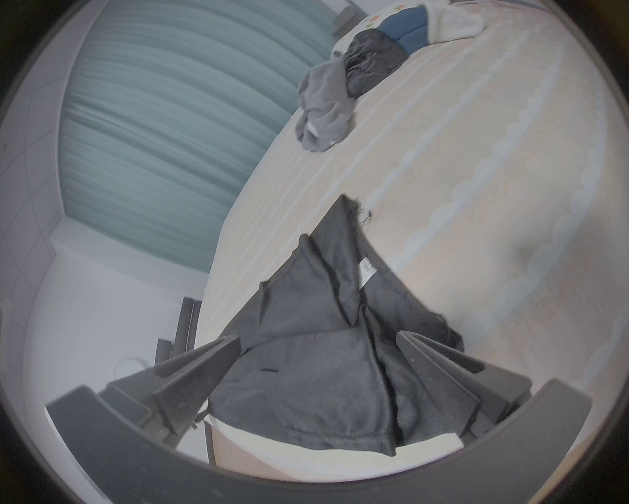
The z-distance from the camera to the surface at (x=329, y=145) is 30.1 centimeters.
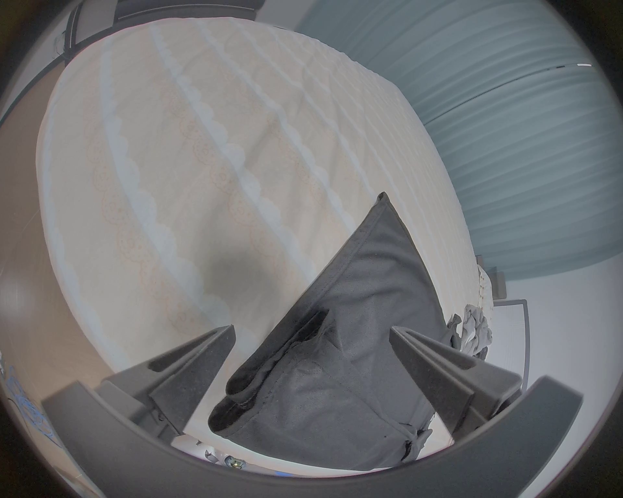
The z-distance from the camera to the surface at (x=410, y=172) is 34.6 centimeters.
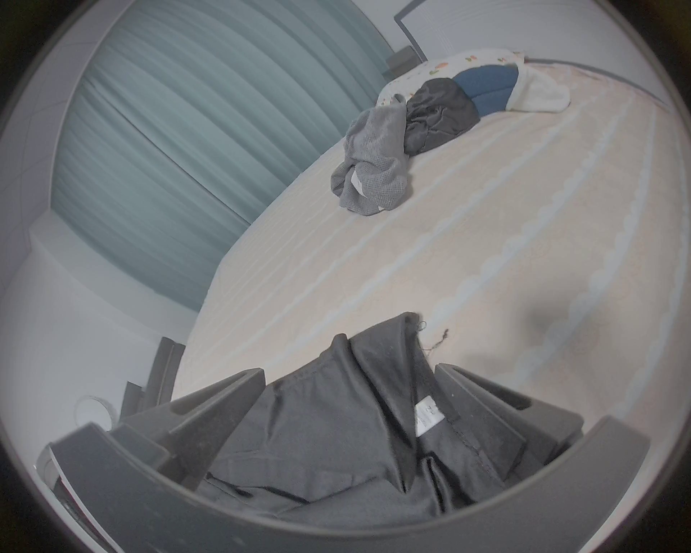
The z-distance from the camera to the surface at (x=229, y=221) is 134.4 centimeters.
